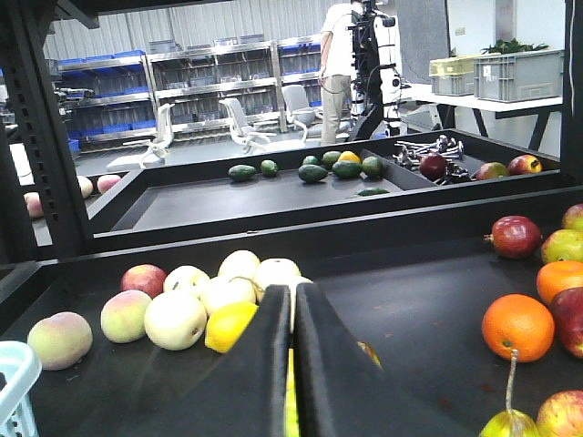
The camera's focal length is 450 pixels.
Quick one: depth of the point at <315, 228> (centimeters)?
It's about 86.0 centimeters away.
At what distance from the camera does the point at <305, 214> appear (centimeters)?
About 96.6 centimeters from the camera.
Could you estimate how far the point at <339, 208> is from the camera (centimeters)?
97.2 centimeters or so.
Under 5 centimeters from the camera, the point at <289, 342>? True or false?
False
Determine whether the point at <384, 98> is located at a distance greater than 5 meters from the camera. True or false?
False
